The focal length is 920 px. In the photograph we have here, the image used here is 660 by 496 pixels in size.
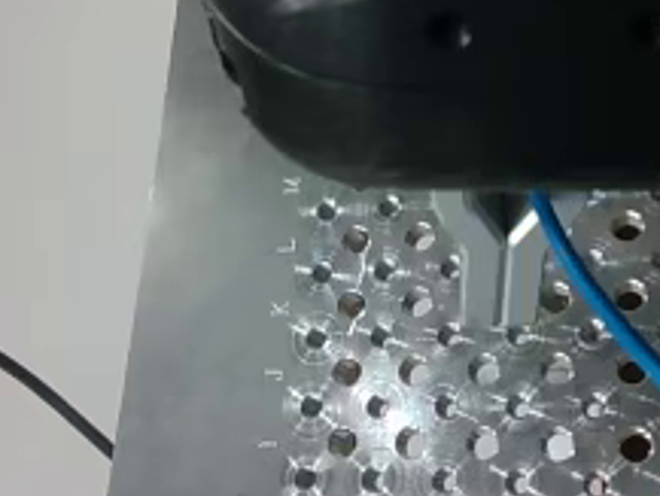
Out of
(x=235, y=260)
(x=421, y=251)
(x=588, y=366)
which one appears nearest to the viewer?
(x=588, y=366)

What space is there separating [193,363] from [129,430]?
0.090ft

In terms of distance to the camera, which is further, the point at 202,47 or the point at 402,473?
the point at 202,47

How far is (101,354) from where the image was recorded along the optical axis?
320 mm

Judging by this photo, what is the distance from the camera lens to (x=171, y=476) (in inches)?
11.02

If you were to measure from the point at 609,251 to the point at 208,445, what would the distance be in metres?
0.130

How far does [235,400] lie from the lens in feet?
0.921

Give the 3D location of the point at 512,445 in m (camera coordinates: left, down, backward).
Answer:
(-0.049, 0.054, -0.248)

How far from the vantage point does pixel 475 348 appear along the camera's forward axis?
0.260m

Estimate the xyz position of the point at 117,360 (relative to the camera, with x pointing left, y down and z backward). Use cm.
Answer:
(7.1, 3.8, -31.9)

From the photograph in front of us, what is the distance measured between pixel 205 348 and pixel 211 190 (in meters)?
0.053

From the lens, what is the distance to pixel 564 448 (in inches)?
9.54

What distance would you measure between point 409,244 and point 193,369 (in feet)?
0.251

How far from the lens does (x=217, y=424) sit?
280 mm

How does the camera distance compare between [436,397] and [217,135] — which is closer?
[436,397]

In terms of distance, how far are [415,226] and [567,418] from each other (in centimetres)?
7.4

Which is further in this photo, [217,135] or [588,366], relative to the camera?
[217,135]

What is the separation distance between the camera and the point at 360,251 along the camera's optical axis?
11.18 inches

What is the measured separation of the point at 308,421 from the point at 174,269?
69 mm

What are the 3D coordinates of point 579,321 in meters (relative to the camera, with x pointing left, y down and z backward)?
(-0.069, 0.020, -0.251)

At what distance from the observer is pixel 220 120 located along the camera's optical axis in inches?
12.42

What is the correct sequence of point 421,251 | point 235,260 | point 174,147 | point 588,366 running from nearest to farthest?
point 588,366, point 421,251, point 235,260, point 174,147

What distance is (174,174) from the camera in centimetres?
31.4
